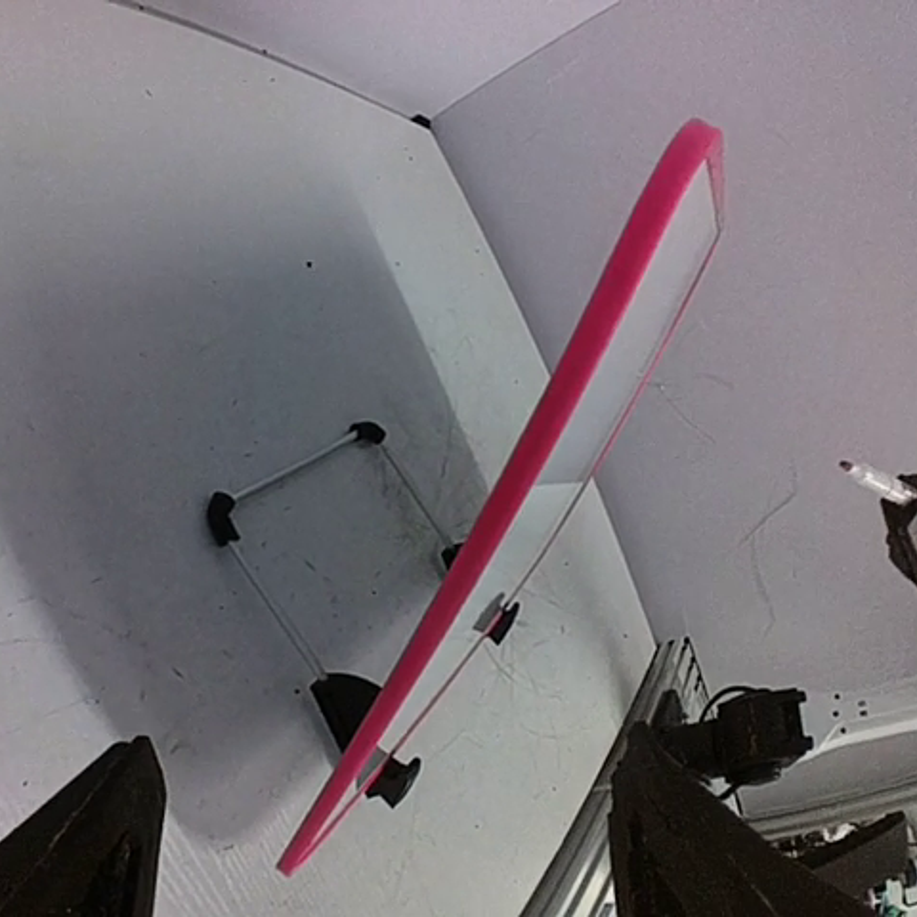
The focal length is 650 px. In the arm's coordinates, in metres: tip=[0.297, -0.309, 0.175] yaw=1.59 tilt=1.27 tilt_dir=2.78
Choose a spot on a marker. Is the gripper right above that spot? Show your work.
Marker: at (868, 476)
Going straight down, the gripper lands at: (17, 783)
Gap right in the image ≈ 0.180 m
Gap up in the image ≈ 0.106 m
Image right, in the arm's axes = (cos(yaw), sin(yaw)) = (cos(1.59), sin(1.59)) = (-0.019, 1.000)
Image up, in the arm's axes = (-sin(yaw), cos(yaw)) = (-1.000, -0.019)
Move = gap right · image right + gap up · image up = 0.180 · (-0.019, 1.000) + 0.106 · (-1.000, -0.019) = (-0.109, 0.178) m
Target = tip + move = (0.297, -0.309) + (-0.109, 0.178) = (0.188, -0.131) m
Length of the move = √((-0.109)² + 0.178²) = 0.209 m
Lined up (within 0.02 m)? 0.209 ≥ 0.02, so no
